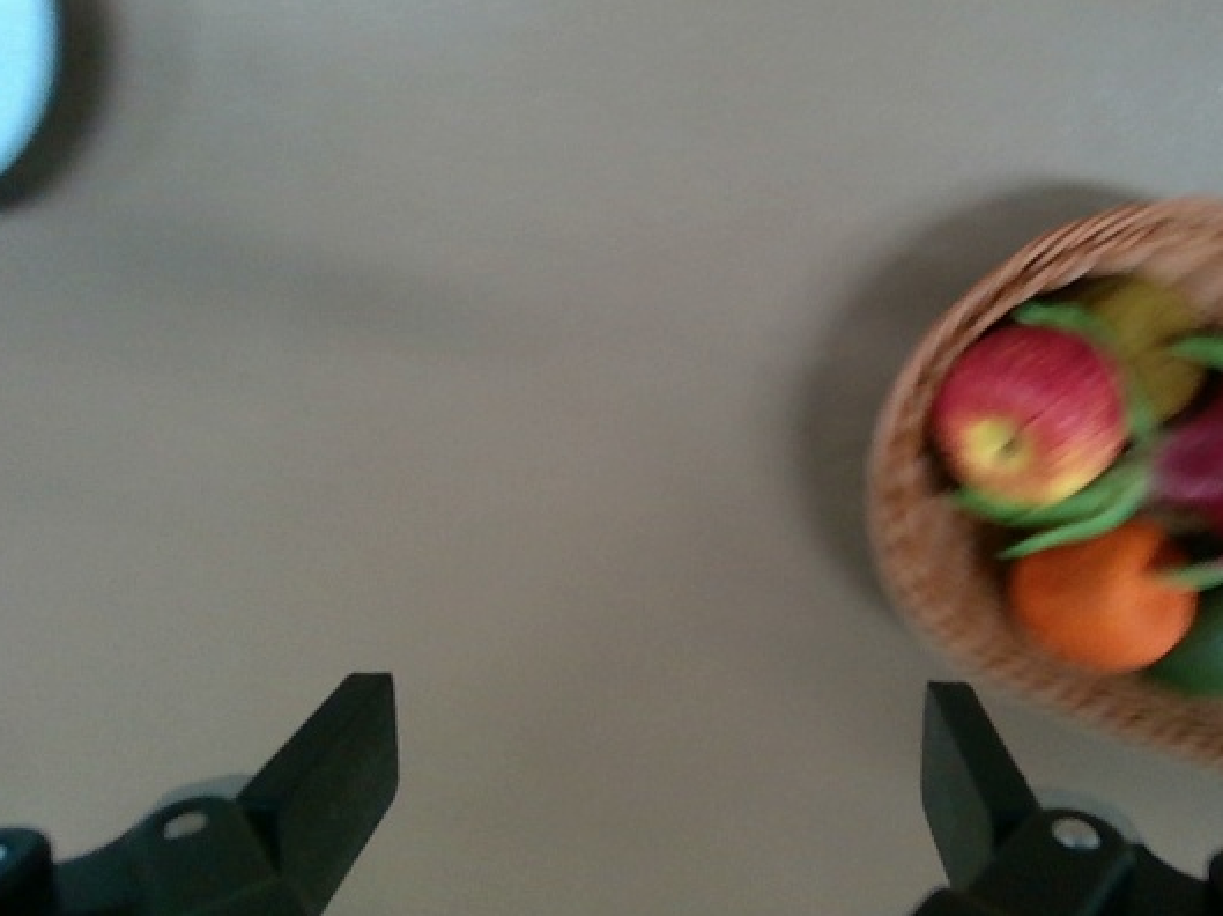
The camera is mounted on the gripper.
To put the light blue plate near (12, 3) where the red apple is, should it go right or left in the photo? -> right
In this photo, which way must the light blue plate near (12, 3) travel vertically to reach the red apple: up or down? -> down
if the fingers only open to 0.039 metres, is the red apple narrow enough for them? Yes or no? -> No.
